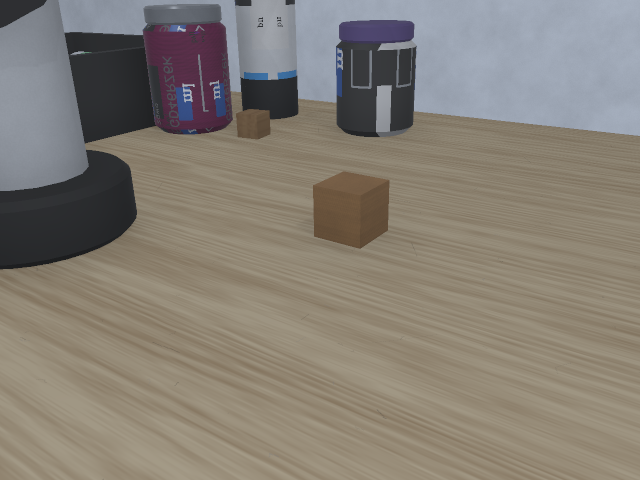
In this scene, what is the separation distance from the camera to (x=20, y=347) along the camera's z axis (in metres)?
0.230

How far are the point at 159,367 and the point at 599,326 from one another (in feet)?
0.569

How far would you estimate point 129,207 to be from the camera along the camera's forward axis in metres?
0.332

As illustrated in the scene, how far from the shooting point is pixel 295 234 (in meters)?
0.328

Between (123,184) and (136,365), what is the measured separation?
137 mm

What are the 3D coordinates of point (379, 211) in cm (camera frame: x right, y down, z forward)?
(3.2, -1.5, 31.7)

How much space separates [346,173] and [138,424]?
0.614 feet

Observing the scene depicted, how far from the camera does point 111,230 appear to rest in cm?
31.6

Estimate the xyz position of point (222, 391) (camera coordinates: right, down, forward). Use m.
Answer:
(-0.034, 0.052, 0.203)

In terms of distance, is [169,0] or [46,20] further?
[169,0]

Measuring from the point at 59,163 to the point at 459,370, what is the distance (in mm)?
226

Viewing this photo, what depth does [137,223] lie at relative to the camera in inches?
13.67

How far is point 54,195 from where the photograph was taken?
0.289 meters

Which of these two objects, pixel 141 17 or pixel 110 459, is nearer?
pixel 110 459

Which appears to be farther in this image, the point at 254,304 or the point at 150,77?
the point at 150,77

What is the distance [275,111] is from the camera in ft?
1.977

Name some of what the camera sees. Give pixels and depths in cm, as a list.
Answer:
- jar [188, 67]: 52.1 cm
- cube [253, 124]: 52.5 cm

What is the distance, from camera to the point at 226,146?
50.8cm
